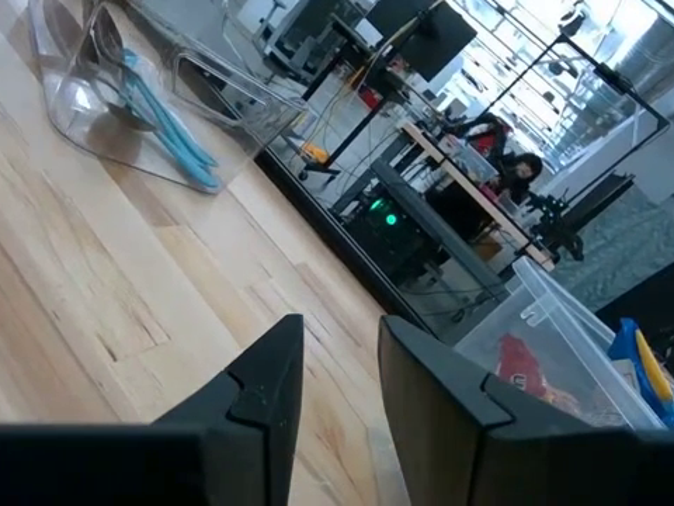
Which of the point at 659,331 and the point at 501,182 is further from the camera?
the point at 659,331

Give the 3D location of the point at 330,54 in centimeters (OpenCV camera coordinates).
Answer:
(-5.3, -151.5, 349.6)

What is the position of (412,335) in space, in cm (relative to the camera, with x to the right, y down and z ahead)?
(1.5, 1.7, 9.4)

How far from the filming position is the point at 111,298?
23.0 cm

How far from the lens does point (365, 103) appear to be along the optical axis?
137.53 inches

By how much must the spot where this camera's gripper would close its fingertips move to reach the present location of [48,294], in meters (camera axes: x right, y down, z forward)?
(-0.137, 0.000, 0.095)

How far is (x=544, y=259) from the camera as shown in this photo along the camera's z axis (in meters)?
2.894

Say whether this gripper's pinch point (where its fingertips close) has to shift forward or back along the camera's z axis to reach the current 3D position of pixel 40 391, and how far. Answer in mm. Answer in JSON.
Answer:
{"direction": "forward", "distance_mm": 62}

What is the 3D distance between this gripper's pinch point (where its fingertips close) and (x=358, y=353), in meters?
0.280

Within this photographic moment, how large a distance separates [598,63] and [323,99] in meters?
1.948

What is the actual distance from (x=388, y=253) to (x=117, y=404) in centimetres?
283.5

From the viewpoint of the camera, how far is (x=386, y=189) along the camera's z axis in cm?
302.3

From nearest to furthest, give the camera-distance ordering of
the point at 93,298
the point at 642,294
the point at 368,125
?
the point at 93,298 < the point at 368,125 < the point at 642,294

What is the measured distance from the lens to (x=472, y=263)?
304.8 centimetres

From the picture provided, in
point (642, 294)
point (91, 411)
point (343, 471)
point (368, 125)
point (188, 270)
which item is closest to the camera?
point (91, 411)

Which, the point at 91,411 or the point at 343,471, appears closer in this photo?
the point at 91,411

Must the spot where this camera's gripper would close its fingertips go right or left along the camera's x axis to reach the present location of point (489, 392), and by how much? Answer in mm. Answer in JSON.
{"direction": "right", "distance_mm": 21}

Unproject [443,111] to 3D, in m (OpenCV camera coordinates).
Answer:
(0.782, -1.051, 3.484)

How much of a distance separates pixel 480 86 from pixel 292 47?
150.9 cm

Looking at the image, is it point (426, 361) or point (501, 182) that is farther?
point (501, 182)

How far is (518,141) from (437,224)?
3.951 feet

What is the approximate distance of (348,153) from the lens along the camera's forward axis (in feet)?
11.822

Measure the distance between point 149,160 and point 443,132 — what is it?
3.125m

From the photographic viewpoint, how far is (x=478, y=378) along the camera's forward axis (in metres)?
0.075

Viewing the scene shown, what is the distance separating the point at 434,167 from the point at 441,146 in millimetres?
154

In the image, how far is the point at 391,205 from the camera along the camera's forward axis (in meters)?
2.978

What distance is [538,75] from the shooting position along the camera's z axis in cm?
355.0
